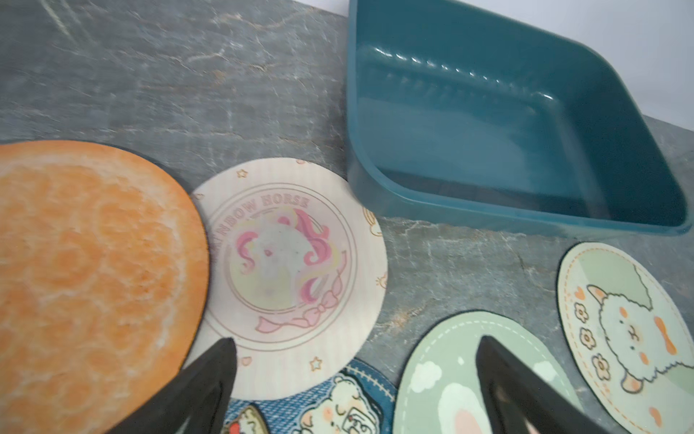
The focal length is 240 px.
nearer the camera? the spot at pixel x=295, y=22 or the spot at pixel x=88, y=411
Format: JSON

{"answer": "spot at pixel x=88, y=411"}

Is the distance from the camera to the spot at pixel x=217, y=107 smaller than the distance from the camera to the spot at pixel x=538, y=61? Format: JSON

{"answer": true}

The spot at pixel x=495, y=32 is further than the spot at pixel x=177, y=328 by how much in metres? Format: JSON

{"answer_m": 0.141}

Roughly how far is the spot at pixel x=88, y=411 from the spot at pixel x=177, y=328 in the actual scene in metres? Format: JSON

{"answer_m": 0.055}

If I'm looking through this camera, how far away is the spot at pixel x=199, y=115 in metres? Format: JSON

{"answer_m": 0.229}

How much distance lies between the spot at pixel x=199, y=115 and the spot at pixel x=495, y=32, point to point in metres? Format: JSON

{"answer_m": 0.353}

